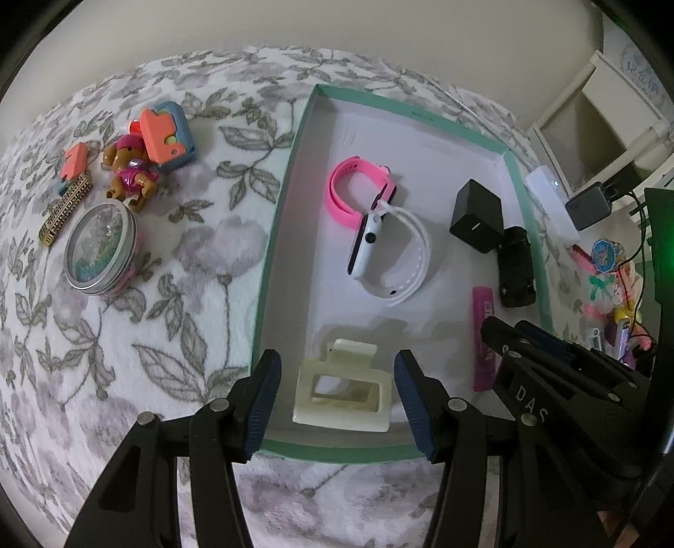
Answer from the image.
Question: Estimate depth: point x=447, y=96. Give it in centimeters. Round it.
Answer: 28 cm

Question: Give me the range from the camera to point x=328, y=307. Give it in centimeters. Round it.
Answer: 16 cm

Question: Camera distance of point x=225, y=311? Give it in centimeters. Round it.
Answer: 15 cm

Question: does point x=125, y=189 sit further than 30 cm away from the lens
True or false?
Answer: False

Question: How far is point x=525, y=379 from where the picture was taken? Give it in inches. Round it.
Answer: 3 in

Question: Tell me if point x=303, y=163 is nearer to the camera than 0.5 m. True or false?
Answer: True

